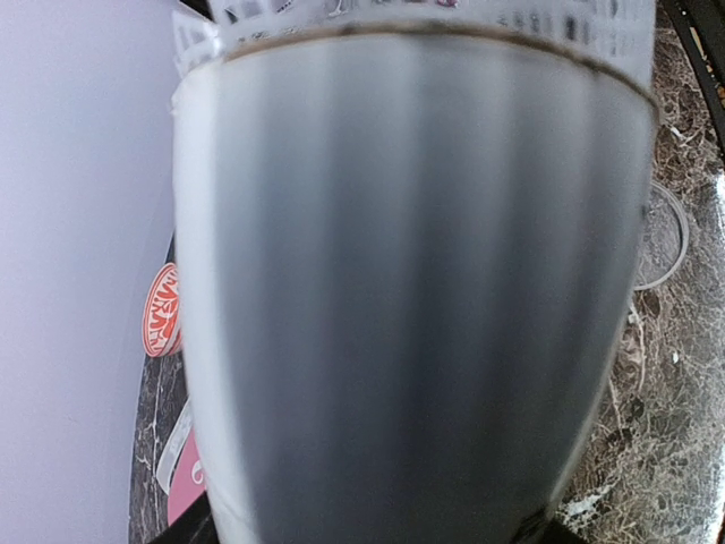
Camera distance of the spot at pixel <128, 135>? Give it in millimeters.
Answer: about 583 millimeters
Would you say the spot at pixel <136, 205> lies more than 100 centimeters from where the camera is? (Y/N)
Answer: N
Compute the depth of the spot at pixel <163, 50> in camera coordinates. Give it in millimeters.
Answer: about 624 millimeters
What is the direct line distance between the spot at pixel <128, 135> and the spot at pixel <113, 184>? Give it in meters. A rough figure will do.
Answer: about 0.10 meters
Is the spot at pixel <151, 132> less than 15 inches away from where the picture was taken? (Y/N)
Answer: N
